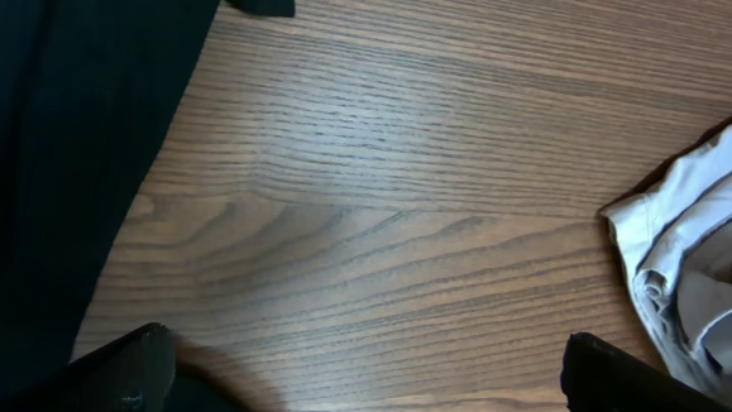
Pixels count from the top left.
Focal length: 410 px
Which of these is closer to the viewer: the spot at [617, 243] or the spot at [348, 210]?
=> The spot at [348, 210].
How far away does the spot at [675, 195] sit from the point where this was shot, in cm?
=> 29.3 centimeters.
What's the camera's distance to the spot at [267, 324], in cm?
=> 23.3 centimeters.
how far is the spot at [654, 336] from the spot at [655, 161] in real life
Answer in cm.
=> 12.9 centimeters.
distance from the spot at [617, 243] to the spot at [271, 245], in cm?
=> 23.4 centimeters.
I'd like the distance from the camera to the spot at [271, 245]. Answer in cm.
=> 22.7 centimeters.
